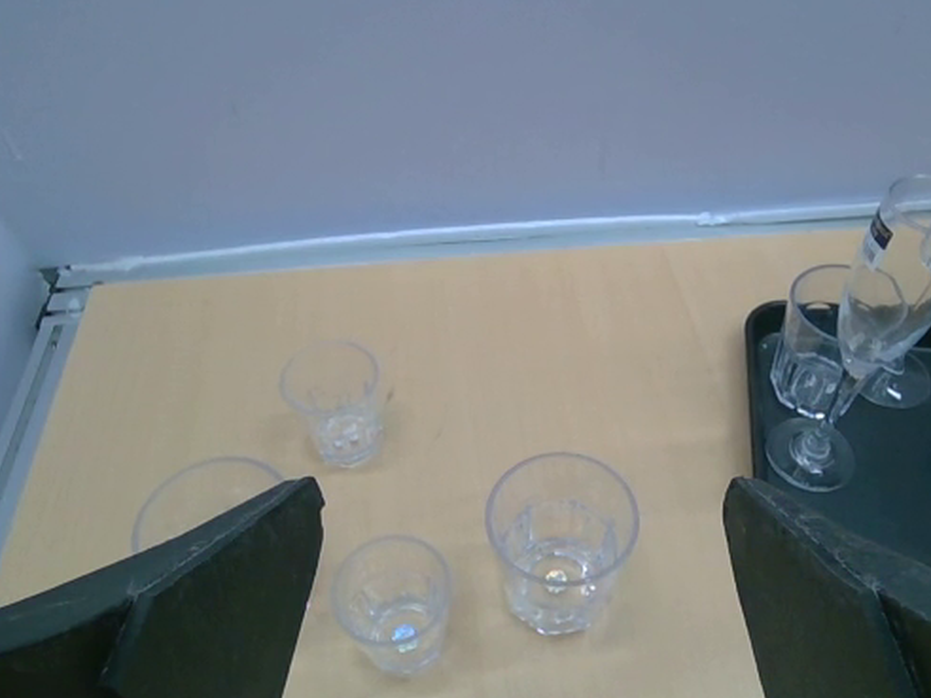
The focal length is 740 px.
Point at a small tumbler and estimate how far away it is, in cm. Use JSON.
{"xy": [330, 381], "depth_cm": 50.6}
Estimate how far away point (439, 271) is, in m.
0.656
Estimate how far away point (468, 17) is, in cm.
55.7
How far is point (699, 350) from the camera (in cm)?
60.5
